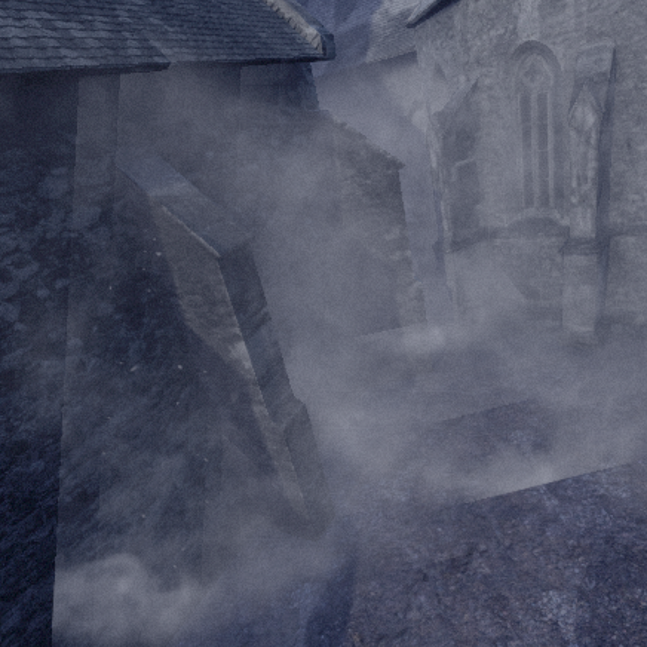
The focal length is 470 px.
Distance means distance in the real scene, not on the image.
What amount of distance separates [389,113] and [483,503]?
47.1ft

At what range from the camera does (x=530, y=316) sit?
1235cm

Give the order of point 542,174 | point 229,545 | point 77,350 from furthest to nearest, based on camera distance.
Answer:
1. point 542,174
2. point 229,545
3. point 77,350

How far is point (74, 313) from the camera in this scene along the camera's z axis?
5402mm

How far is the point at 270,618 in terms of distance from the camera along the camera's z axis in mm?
6399

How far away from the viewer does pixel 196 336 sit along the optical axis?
656 centimetres

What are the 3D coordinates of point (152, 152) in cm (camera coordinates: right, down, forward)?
(-217, -216, 627)

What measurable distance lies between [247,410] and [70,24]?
486cm

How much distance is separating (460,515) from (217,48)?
25.0 feet

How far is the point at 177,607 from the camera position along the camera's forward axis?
6.56 metres

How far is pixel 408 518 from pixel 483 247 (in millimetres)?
7640

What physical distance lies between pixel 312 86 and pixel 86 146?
5.12 metres

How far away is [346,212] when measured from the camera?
978 centimetres

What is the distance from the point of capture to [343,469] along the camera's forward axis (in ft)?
29.1

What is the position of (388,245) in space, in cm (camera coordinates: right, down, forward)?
(137, -161, 1006)

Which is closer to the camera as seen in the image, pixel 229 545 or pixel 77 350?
pixel 77 350

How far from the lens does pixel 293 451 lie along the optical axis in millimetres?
6785

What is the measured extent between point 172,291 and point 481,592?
224 inches

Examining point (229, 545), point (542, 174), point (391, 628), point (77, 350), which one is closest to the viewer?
point (77, 350)

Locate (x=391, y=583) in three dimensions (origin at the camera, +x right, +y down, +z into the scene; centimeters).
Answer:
(95, 367, 643)

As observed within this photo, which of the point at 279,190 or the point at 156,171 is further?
the point at 279,190

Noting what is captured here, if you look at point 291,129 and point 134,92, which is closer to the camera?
point 134,92

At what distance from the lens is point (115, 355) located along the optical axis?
5.81 meters
